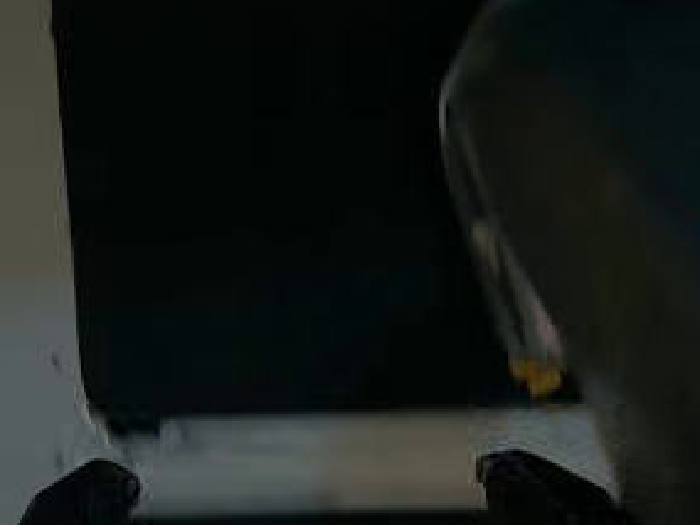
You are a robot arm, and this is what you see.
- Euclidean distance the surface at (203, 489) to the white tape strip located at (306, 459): 63 mm.
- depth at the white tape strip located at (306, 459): 544 mm.
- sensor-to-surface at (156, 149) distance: 521 mm.
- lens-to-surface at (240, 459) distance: 549 mm.
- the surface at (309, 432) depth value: 541 mm.
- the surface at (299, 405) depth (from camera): 538 mm.
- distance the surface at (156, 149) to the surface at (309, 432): 169 mm.
